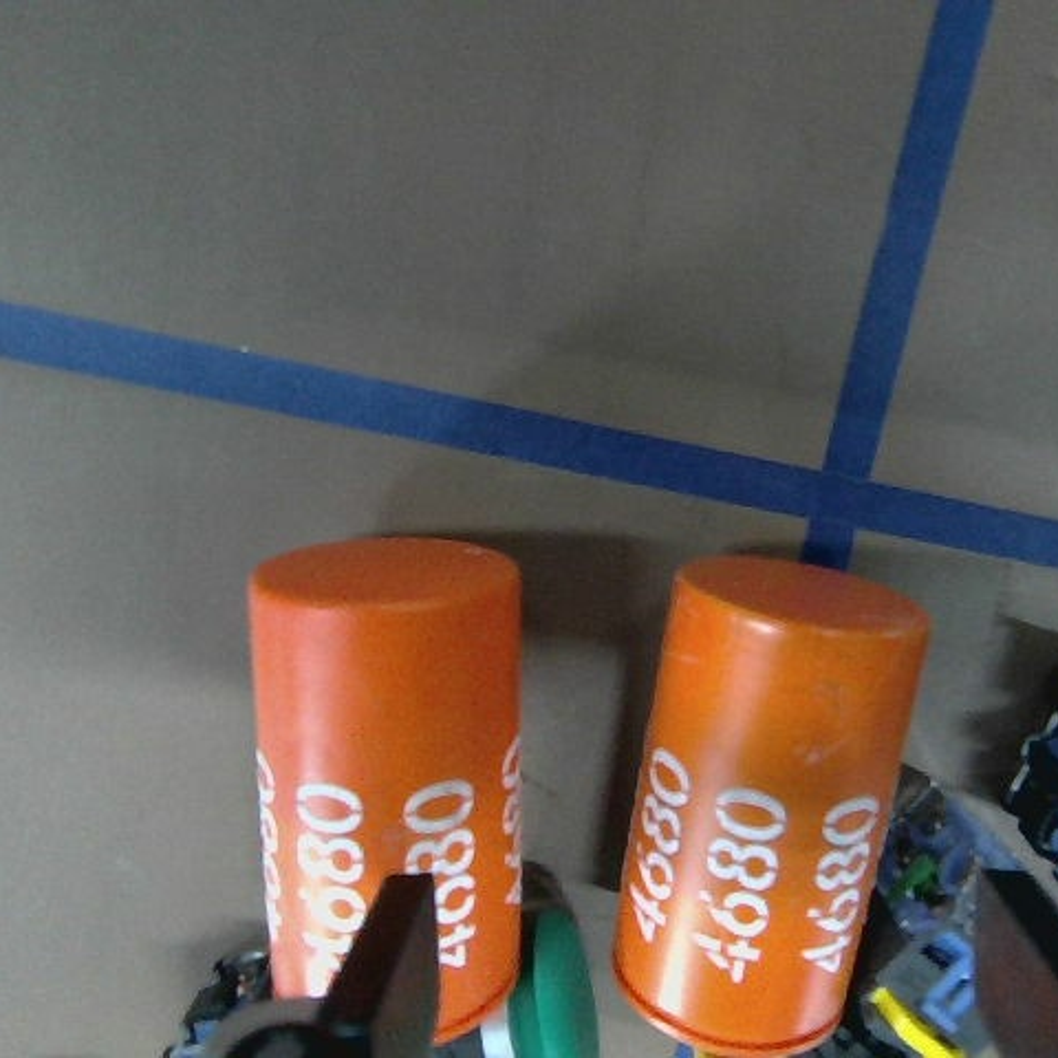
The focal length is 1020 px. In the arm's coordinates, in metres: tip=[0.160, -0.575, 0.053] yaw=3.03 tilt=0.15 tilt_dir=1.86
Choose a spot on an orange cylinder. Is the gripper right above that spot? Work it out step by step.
Orange cylinder: pixel (792, 662)
Spot straight below the gripper: (702, 854)
Offset right in the picture ≈ 0.014 m
Offset up in the picture ≈ 0.035 m
Picture right, in the arm's axes = (cos(yaw), sin(yaw)) = (cos(3.03), sin(3.03)) = (-0.994, 0.111)
Picture up, in the arm's axes = (-sin(yaw), cos(yaw)) = (-0.111, -0.994)
Move = offset right × picture right + offset up × picture up = 0.014 × (-0.994, 0.111) + 0.035 × (-0.111, -0.994) = (-0.018, -0.033) m
New position = tip + move = (0.160, -0.575) + (-0.018, -0.033) = (0.142, -0.608) m
Distance to move = √((-0.018)² + (-0.033)²) = 0.038 m
Lined up (within 0.02 m)? 0.038 ≥ 0.02, so no
